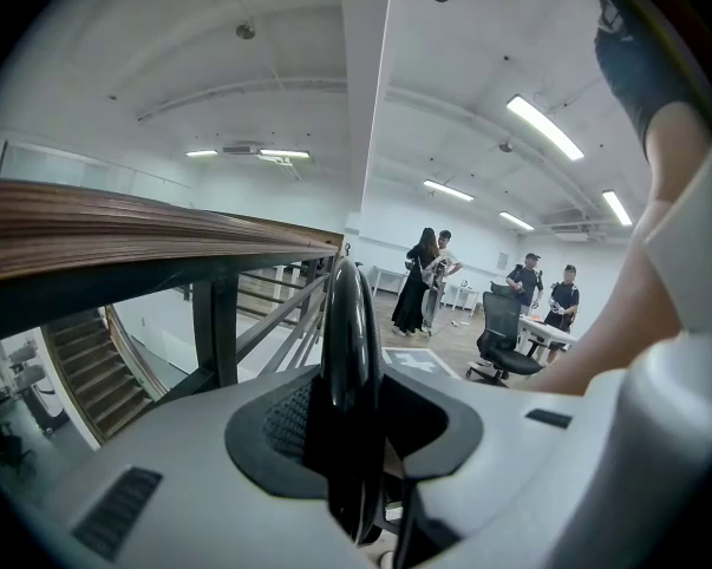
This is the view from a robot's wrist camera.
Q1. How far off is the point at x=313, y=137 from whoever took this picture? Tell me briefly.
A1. 10.7 ft or so.

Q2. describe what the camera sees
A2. A fisheye view past a white and black device shows a wood-topped railing and stairs on the left, and several people standing near a black office chair and tables in a white room on the right.

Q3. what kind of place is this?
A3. Indoor office-like room beside a stairwell

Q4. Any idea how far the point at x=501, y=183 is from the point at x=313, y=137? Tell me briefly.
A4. About 14.9 ft.

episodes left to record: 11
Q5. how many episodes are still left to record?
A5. 11 episodes

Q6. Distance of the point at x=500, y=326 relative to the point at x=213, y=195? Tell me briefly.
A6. Estimated: 25.6 ft.

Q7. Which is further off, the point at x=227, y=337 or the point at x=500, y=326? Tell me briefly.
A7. The point at x=500, y=326 is further.

